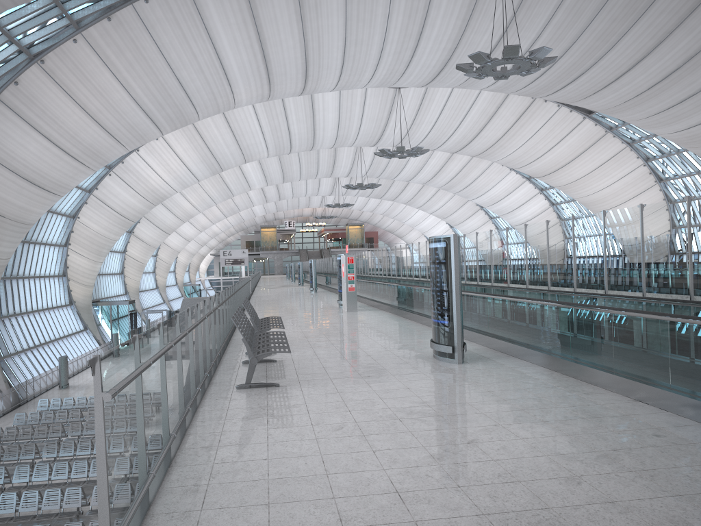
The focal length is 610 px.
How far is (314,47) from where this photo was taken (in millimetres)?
29083

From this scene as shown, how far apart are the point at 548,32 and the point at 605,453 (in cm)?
2939

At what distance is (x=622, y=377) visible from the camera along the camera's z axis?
6.44m

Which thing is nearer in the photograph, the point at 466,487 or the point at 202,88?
the point at 466,487

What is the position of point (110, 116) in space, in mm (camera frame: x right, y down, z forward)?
(-11220, -6835, 28388)

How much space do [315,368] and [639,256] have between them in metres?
4.94

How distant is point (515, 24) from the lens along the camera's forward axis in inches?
1155

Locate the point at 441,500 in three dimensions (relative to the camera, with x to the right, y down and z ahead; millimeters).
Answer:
(566, 1481, 3791)

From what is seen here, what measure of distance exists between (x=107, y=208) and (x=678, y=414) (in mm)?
45583

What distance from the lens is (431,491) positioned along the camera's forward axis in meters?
3.94

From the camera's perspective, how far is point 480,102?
46.1 m

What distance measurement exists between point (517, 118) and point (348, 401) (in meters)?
44.8

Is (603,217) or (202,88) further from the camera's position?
(202,88)

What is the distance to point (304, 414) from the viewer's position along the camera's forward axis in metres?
6.14

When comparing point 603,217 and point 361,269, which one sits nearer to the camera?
point 603,217

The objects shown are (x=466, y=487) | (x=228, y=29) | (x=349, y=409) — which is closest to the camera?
(x=466, y=487)

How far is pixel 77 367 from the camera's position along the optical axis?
1586 inches

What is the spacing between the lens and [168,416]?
5063 millimetres

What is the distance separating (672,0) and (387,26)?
43.3ft

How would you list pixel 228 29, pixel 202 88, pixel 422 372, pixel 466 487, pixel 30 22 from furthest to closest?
1. pixel 202 88
2. pixel 228 29
3. pixel 30 22
4. pixel 422 372
5. pixel 466 487

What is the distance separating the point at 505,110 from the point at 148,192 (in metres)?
28.3

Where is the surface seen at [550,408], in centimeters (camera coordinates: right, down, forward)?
(198, 144, 600)

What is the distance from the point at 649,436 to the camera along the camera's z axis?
4.96 metres
